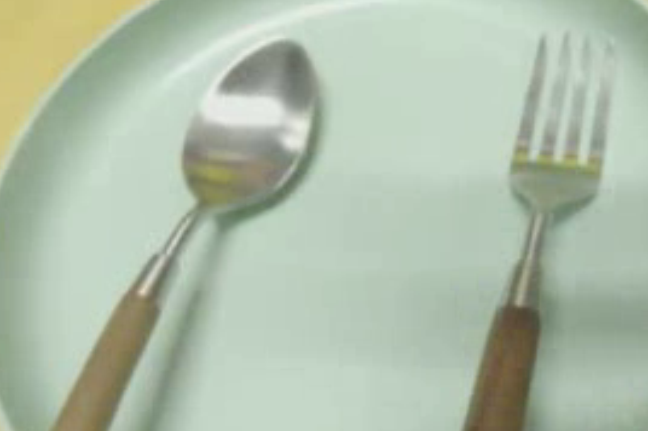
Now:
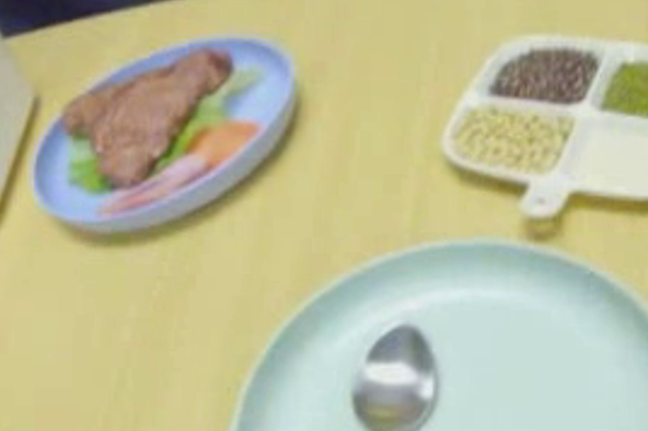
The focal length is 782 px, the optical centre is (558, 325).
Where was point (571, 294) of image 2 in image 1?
[553, 2]
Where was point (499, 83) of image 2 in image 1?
out of view
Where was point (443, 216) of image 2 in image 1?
out of view
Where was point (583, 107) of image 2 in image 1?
out of view
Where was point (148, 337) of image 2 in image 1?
out of view
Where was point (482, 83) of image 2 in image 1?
out of view
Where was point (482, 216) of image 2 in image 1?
out of view
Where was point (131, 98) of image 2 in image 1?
out of view
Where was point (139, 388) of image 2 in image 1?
out of view
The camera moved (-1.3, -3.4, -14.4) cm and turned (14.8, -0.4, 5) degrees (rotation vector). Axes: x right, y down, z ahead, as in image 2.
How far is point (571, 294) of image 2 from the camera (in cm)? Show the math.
Same point in image 1: (553, 2)
Lens distortion: too large to triangulate
Depth by eye: about 38.3 cm
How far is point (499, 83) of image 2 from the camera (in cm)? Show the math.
Same point in image 1: out of view, so can't triangulate
Depth by eye: about 50.8 cm
